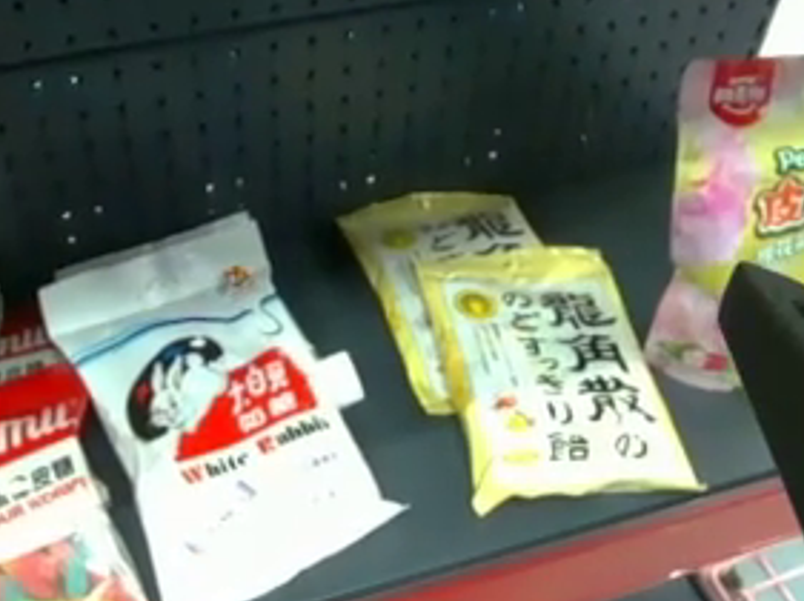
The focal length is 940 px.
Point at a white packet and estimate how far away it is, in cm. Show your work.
Pixel: (173, 330)
Edge pixels: (131, 258), (291, 578)
Span in pixels = √((291 − 131)² + (578 − 258)²) = 358 px
Physical span ≈ 21.5 cm
Distance = focal length × physical span ÷ span in pixels = 940 × 21.5 ÷ 358 = 56.5 cm
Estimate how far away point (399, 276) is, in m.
0.634
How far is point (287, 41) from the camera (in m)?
0.587
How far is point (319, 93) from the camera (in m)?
0.619
